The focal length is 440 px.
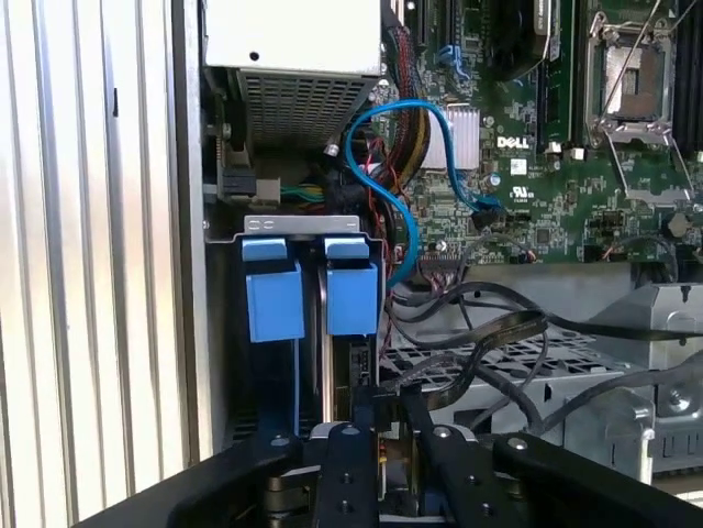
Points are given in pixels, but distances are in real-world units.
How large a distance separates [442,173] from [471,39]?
3.92 inches

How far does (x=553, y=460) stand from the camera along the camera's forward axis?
89 mm

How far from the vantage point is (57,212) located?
11.19 inches

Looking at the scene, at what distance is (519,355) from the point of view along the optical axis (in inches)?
11.74

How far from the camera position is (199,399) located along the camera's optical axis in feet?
0.51

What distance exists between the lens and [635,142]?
13.65 inches

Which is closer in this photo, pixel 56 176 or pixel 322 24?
pixel 322 24

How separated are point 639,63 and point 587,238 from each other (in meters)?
0.14

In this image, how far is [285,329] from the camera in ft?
0.55

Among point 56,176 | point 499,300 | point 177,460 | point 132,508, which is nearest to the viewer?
point 132,508

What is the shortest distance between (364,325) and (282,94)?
9.9 cm

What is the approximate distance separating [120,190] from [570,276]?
351 mm

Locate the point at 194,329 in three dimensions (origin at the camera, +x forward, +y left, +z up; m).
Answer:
(0.151, 0.054, -0.021)

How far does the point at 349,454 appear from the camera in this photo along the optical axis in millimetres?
93

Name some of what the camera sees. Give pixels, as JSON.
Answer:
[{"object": "flat dark wire", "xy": [484, 342]}, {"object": "light-blue cable", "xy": [412, 230]}]

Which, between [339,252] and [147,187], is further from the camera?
[147,187]

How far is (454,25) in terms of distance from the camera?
0.31m

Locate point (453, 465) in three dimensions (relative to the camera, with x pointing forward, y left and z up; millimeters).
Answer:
(87, -21, -39)
